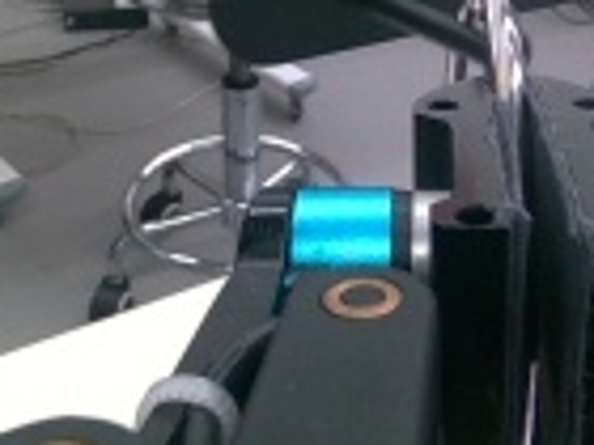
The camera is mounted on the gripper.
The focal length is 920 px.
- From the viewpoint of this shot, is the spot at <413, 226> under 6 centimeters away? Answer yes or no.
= No.
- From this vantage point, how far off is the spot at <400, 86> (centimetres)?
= 191.3
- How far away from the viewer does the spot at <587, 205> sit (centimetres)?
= 8.3
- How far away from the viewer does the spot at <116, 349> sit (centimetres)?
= 36.9
